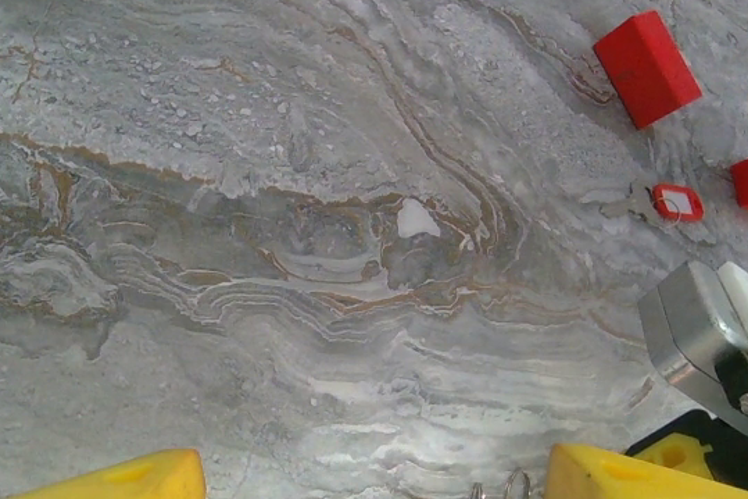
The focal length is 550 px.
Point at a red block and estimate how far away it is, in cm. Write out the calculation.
Position in the image: (640, 56)
Endpoints: (622, 24), (670, 111)
Span in pixels = sqrt((670 - 622)**2 + (111 - 24)**2) = 99 px
Physical span ~ 5.8 cm
Distance from the camera = focal length * physical span / span in pixels = 550 * 5.8 / 99 = 32.2 cm
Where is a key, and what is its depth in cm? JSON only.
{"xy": [640, 205], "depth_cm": 31.2}
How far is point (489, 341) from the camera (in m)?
0.236
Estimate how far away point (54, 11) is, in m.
0.186
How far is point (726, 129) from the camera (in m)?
0.387
